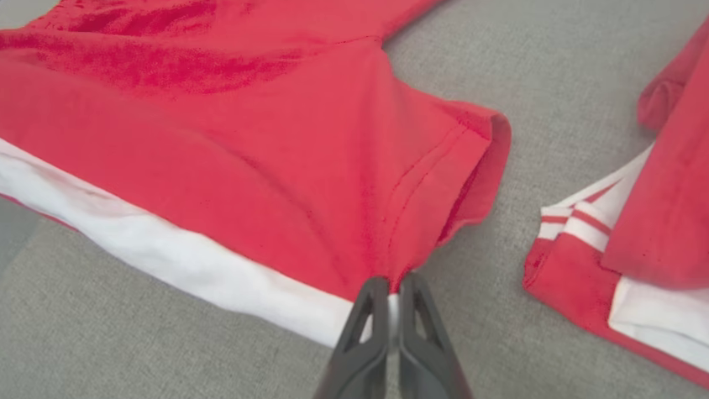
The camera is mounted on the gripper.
(1) For this image, determine the depth of the point at (653, 395). Use a full sentence.
Solution: The point at (653, 395) appears at a camera distance of 14.0 cm.
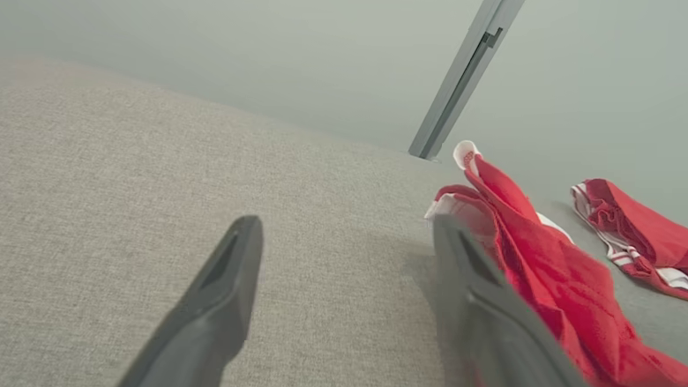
(2) For this image, determine the depth of the point at (258, 345). Use a full sentence.
Solution: The point at (258, 345) appears at a camera distance of 21.8 cm.
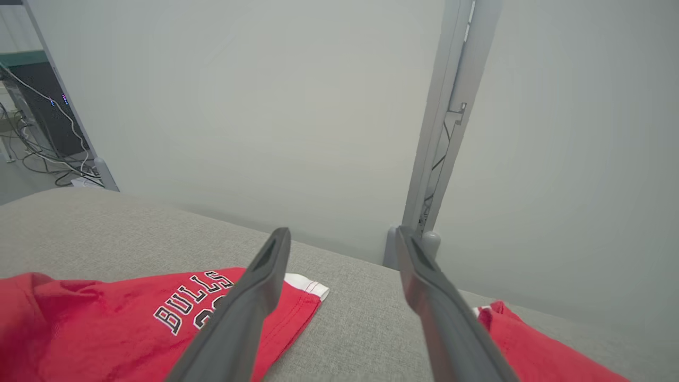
(3) For this image, determine the depth of the point at (245, 42). Use a full sentence.
Solution: The point at (245, 42) appears at a camera distance of 50.8 cm.
